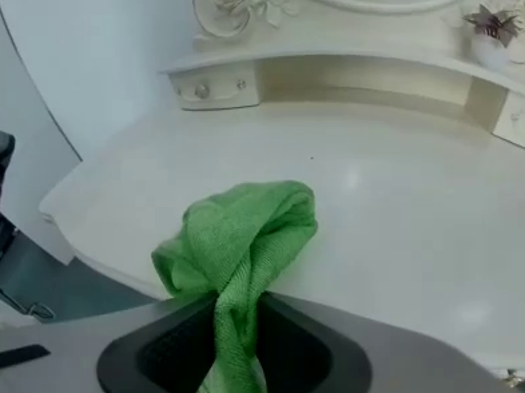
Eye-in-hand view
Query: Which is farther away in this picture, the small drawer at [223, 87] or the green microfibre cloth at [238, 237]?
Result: The small drawer
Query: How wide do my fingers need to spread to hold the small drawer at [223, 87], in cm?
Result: 7 cm
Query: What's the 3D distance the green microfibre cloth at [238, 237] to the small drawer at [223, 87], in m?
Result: 0.29 m
